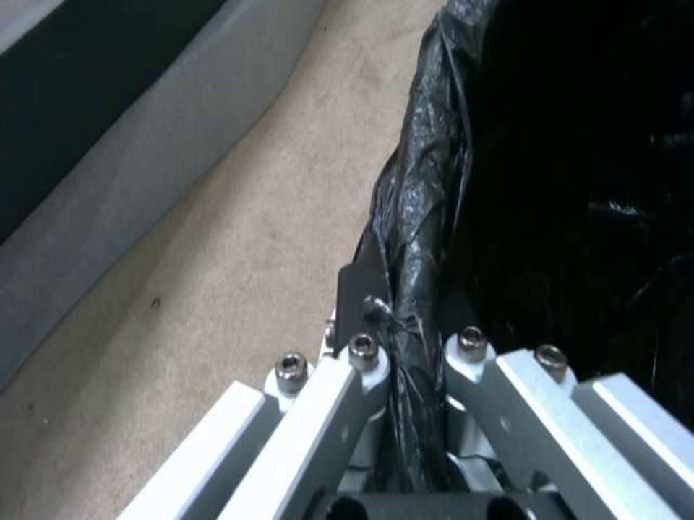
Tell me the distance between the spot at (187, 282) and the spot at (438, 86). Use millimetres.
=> 578 millimetres
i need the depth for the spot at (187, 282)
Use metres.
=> 0.617 metres
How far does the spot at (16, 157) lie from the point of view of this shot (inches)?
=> 17.0 inches
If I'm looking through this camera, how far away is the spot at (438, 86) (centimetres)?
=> 13.8 centimetres
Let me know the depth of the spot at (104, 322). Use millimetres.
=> 610 millimetres
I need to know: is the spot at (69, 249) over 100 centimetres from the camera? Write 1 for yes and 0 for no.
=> 0
